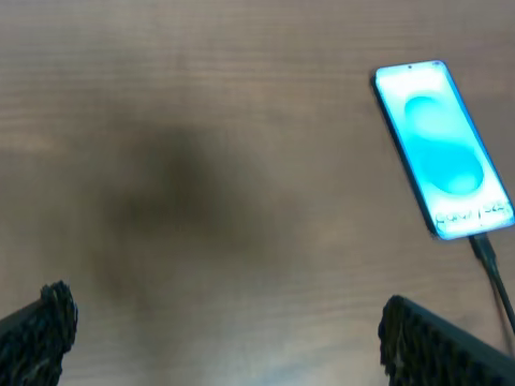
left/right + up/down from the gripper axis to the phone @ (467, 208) It's 0.196 m to the right and 0.063 m down.
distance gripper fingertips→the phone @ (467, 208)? 0.273 m in a straight line.
